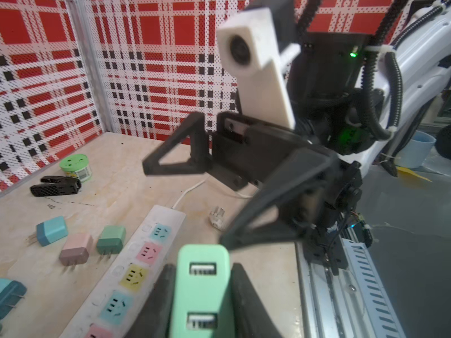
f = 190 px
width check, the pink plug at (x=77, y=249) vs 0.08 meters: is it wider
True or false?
False.
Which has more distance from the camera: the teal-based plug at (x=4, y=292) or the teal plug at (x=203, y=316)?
The teal-based plug.
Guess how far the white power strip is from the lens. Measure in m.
0.273 meters.
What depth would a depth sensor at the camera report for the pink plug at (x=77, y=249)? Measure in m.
0.341 meters.
